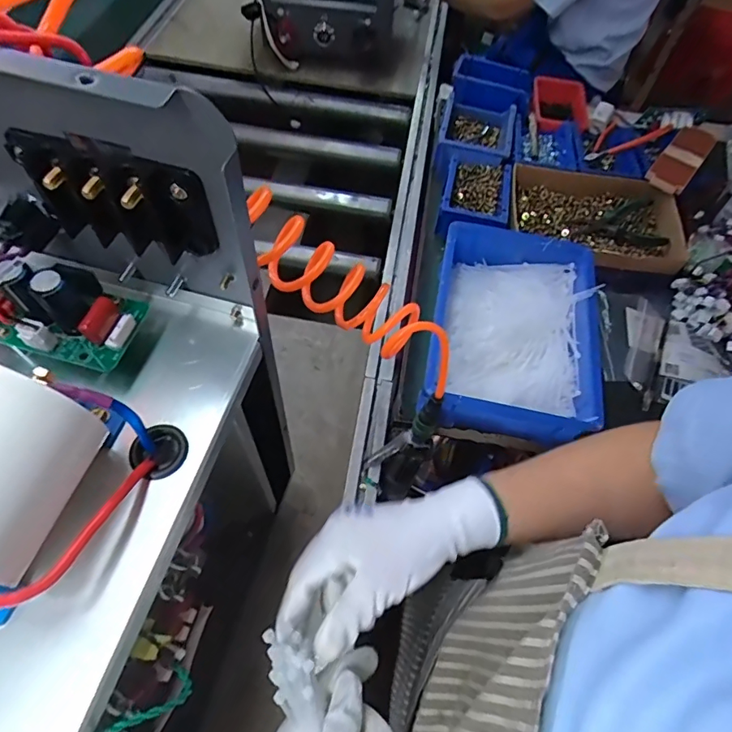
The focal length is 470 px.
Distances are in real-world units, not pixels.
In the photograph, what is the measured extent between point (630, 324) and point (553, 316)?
6.14 inches

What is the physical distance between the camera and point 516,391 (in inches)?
23.70

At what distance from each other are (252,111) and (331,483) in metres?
0.897

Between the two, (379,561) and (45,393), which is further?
(379,561)

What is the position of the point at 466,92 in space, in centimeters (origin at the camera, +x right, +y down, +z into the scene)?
(18.9, -51.5, 88.9)

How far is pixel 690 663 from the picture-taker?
18.4cm

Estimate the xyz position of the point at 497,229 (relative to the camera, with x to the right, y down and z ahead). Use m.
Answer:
(0.191, -0.198, 0.684)

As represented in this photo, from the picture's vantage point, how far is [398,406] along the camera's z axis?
613 mm

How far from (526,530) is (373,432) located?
0.942ft

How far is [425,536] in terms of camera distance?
0.326 metres

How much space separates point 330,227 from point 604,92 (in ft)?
2.916

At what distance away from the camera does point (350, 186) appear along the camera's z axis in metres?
1.059

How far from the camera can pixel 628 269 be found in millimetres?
729

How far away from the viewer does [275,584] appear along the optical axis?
521mm

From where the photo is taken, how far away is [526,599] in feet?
0.954

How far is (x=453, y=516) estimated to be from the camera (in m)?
0.333

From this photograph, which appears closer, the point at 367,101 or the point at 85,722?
the point at 85,722

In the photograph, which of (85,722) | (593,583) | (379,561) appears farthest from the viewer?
(379,561)

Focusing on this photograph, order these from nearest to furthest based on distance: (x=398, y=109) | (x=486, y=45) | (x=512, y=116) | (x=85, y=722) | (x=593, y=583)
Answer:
1. (x=85, y=722)
2. (x=593, y=583)
3. (x=512, y=116)
4. (x=398, y=109)
5. (x=486, y=45)

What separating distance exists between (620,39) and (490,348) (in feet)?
3.347

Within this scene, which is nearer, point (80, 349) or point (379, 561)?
point (80, 349)

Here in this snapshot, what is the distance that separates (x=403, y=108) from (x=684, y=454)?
943mm

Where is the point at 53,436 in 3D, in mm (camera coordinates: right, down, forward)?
(-129, 29, 195)
